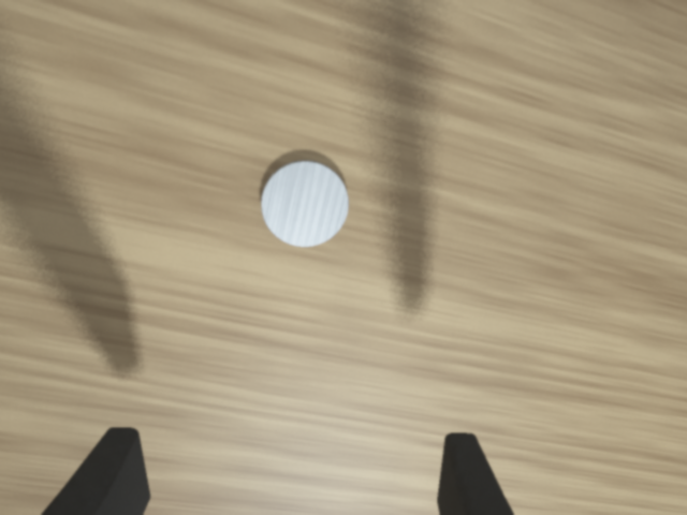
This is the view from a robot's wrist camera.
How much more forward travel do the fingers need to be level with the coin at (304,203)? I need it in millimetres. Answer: Roughly 28 millimetres.
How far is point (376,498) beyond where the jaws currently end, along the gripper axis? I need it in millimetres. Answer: Roughly 26 millimetres.
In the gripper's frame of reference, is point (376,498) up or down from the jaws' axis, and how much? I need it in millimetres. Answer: 39 millimetres down.
